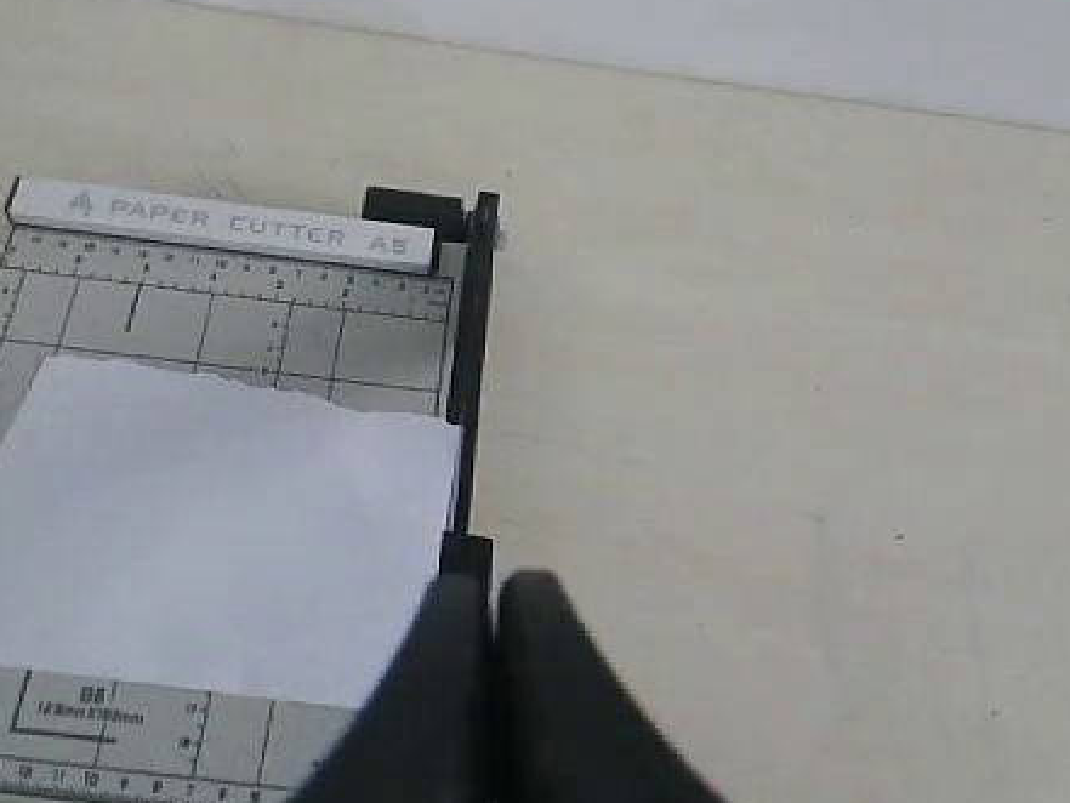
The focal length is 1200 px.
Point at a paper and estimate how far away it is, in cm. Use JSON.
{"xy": [168, 530], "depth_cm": 41.1}
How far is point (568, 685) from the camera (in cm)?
9.3
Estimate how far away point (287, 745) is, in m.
0.379
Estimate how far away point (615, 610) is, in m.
0.446
